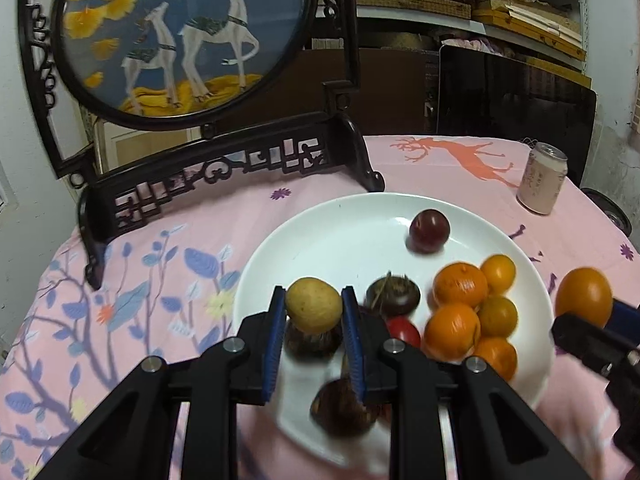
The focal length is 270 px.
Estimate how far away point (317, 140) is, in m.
0.362
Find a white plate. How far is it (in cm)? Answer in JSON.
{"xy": [345, 241], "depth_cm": 26.4}
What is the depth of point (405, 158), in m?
0.421
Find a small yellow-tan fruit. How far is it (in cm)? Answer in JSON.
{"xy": [313, 303], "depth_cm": 10.8}
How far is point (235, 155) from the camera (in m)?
0.327
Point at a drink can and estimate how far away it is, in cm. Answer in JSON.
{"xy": [536, 179], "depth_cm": 27.6}
